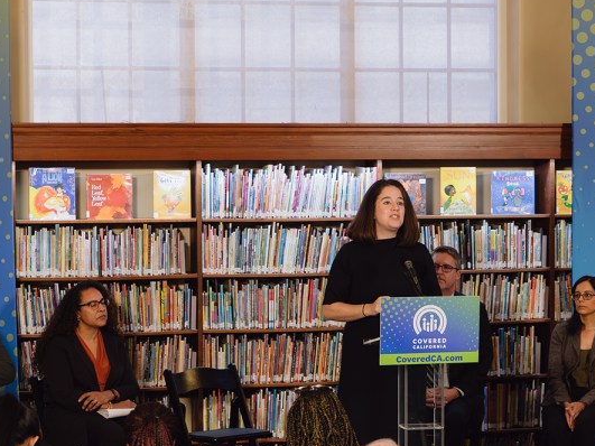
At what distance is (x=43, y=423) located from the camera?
23.2 feet

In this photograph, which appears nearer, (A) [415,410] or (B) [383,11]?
(A) [415,410]

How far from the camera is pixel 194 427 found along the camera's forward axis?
7.88 meters

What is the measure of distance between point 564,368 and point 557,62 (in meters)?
2.24

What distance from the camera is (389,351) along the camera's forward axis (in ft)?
17.3

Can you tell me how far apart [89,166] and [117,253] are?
0.56 meters

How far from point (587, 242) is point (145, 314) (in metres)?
2.49

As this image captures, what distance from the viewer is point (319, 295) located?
777 centimetres

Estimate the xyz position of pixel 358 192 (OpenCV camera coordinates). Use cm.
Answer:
(35, -18, 776)

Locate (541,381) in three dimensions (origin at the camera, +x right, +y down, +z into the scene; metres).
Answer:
(1.45, 0.94, 7.98)

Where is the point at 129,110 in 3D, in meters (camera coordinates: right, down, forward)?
(-1.03, -0.69, 8.39)

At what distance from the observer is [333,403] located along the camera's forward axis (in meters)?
4.49

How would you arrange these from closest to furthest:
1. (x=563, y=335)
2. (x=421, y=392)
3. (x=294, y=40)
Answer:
(x=421, y=392) → (x=563, y=335) → (x=294, y=40)

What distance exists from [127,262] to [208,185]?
0.63 meters

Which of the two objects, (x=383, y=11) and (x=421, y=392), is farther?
(x=383, y=11)

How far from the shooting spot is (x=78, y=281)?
7604mm

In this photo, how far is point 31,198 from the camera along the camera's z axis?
24.9 ft

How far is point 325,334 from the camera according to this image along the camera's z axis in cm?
782

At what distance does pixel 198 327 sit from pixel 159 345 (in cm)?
26

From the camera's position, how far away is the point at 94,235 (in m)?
7.62

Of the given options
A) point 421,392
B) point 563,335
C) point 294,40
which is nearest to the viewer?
point 421,392

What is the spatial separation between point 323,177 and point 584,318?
66.4 inches
